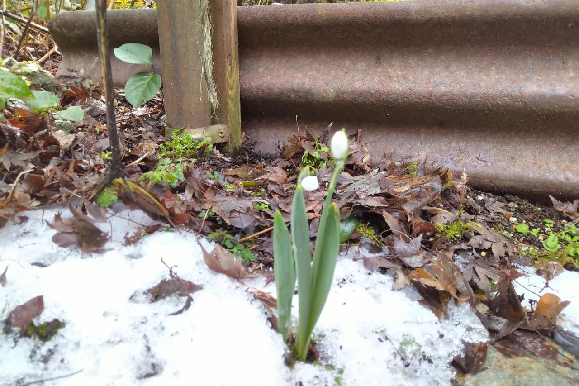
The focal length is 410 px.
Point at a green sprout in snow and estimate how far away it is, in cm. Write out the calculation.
Position in the image: (301, 253)
Endpoints: (297, 357), (337, 131)
Size in pixels = √((337 − 297)² + (357 − 131)²) = 230 px
Real size ≈ 13.6 cm
Depth = focal length × real size / size in pixels = 410 × 13.6 / 230 = 24.2 cm
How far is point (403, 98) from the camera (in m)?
0.517
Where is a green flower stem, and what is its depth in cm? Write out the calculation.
Position in the image: (319, 264)
Endpoints: (301, 359), (338, 161)
Size in pixels = √((338 − 301)² + (359 − 161)²) = 201 px
Real size ≈ 12.0 cm
Depth = focal length × real size / size in pixels = 410 × 12.0 / 201 = 24.5 cm
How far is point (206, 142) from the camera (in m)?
0.510
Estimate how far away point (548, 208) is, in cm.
49.5
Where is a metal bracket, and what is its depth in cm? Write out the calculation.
Position in the image: (205, 132)
Endpoints: (165, 131), (229, 134)
Size in pixels = √((229 − 165)² + (134 − 131)²) = 64 px
Real size ≈ 8.1 cm
Depth = focal length × real size / size in pixels = 410 × 8.1 / 64 = 51.9 cm
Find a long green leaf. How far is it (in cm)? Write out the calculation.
Position in the image: (301, 263)
Endpoints: (300, 173), (303, 359)
Size in pixels = √((303 − 300)² + (359 − 173)²) = 186 px
Real size ≈ 10.9 cm
Depth = focal length × real size / size in pixels = 410 × 10.9 / 186 = 24.0 cm
